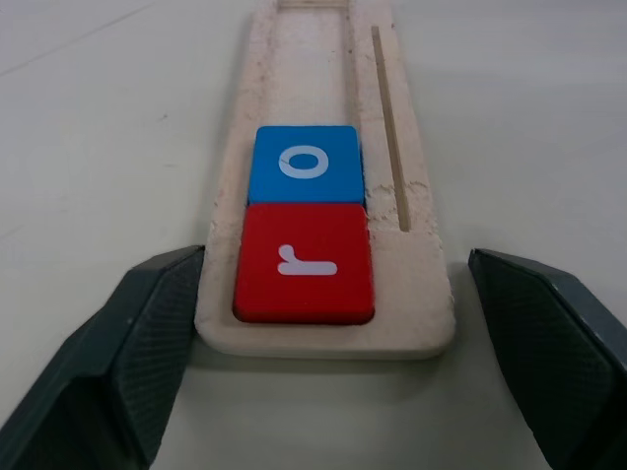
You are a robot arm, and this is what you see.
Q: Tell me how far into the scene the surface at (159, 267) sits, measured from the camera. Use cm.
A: It's roughly 7.6 cm from the lens.
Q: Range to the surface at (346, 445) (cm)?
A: That's 8.4 cm.
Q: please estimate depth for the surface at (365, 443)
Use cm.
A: The surface at (365, 443) sits about 8.4 cm away.
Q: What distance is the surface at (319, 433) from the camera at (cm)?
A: I'd estimate 8.6 cm.
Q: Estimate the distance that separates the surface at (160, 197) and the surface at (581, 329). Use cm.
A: Roughly 12.0 cm in a straight line.
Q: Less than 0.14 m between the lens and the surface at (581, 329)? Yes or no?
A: Yes
